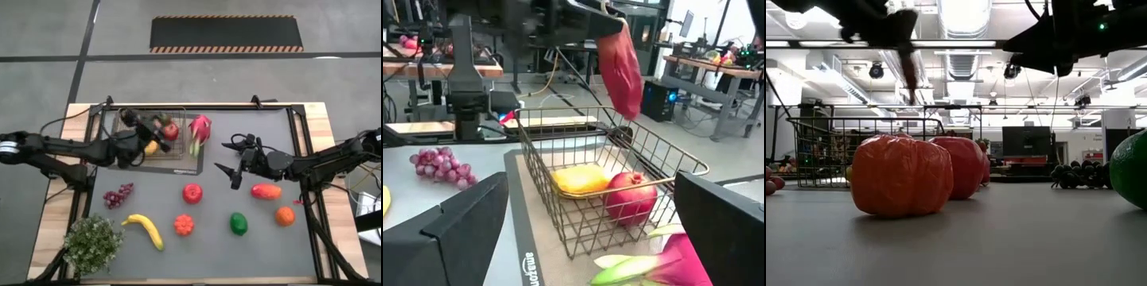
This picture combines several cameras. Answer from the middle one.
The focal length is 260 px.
Which of the yellow fruit near (580,178) or the spot at (402,248) is the shorter distance from the camera? Answer in a sentence.
The spot at (402,248) is nearer.
How far from the camera would you say the spot at (595,158) is? Answer in a sentence.
The camera is 60.3 cm from the spot at (595,158).
Find the distance between the spot at (405,159) and the spot at (753,119). Tell me briefly.
Straight line: 366.4 cm.
What is the distance between the camera and the spot at (735,250)? Tell me briefly.
Estimated at 7.3 cm.
